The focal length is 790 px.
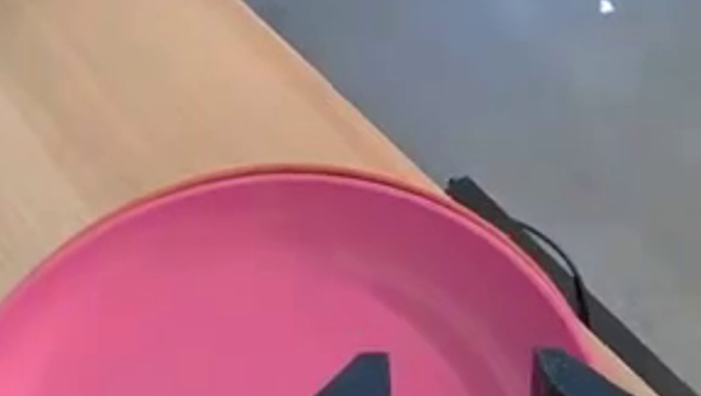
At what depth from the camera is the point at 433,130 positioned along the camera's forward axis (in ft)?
5.27

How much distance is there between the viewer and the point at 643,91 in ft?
5.28

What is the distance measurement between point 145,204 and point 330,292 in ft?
0.22

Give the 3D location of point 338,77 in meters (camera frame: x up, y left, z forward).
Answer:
(0.256, 0.024, 1.716)

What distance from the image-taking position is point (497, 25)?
5.769 ft

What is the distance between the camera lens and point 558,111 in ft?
5.26

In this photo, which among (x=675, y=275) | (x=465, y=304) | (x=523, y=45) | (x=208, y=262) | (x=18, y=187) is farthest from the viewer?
(x=523, y=45)

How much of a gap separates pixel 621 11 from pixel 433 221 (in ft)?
5.44

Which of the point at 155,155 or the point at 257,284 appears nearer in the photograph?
the point at 257,284

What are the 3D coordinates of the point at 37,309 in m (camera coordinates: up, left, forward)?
(-0.035, 0.097, 0.249)

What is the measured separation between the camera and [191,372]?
248 millimetres

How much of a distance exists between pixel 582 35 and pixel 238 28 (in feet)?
4.91

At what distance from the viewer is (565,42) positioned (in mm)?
1709

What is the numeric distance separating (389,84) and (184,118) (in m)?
1.39

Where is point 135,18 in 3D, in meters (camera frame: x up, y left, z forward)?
(0.080, 0.096, 0.365)

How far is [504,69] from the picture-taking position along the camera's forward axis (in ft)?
5.53

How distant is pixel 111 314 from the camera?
25.6 centimetres

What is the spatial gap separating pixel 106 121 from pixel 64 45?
0.05 metres

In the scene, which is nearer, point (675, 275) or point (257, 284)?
point (257, 284)

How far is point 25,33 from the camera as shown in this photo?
14.42 inches

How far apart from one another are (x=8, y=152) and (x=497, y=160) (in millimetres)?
1293

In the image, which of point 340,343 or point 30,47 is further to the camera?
point 30,47

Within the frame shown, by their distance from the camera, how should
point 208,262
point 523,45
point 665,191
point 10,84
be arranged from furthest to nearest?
point 523,45
point 665,191
point 10,84
point 208,262
